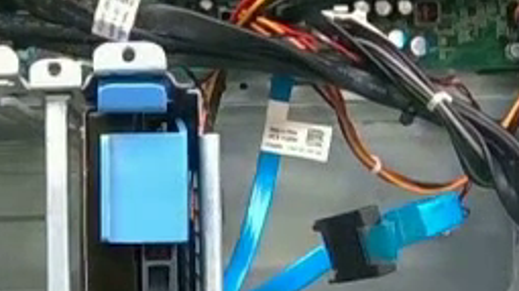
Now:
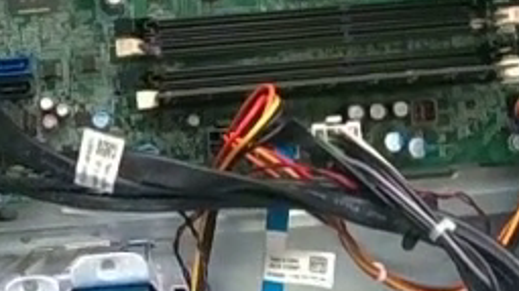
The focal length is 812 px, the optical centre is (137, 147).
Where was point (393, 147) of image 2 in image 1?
[396, 43]
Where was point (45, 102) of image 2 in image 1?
out of view
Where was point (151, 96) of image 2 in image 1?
out of view
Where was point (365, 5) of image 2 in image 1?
out of view
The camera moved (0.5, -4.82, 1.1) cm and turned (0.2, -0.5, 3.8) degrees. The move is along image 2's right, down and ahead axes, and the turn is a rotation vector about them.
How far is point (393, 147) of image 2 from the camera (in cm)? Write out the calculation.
Same point in image 1: (396, 43)
Lens distortion: small
With the camera's turn undone = (396, 43) rotated by (-0.2, 0.5, -3.8) degrees = (396, 28)
Parallax in y = 28 - 147 = -119 px
Pixels from centre = 28 - 147 = -119 px
Depth = (focal length * move down - pixels from centre * move ahead) / parallax = (812 * (-4.82) - (-119) * 1.1) / (-119) = (-3913.84 - (-130.9)) / (-119) = -3782.94 / (-119) = 31.8 cm
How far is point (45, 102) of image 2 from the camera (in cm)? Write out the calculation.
Same point in image 1: out of view, so can't triangulate
Depth ~ 31.5 cm
